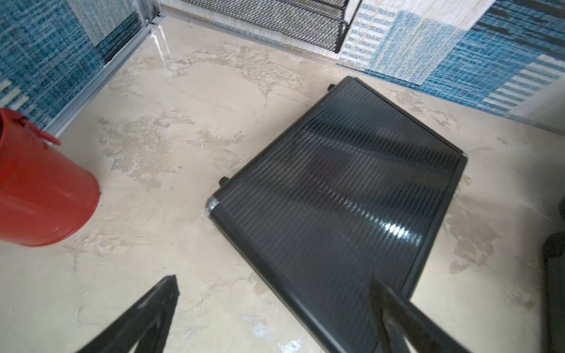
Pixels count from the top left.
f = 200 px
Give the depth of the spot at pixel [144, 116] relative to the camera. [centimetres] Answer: 30.7 cm
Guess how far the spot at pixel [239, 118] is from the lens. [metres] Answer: 0.335 m
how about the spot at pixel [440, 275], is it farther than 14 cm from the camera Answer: Yep
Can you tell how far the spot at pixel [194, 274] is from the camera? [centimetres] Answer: 22.6 cm
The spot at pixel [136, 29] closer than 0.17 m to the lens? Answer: Nope
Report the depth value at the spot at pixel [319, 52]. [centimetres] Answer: 42.0 cm
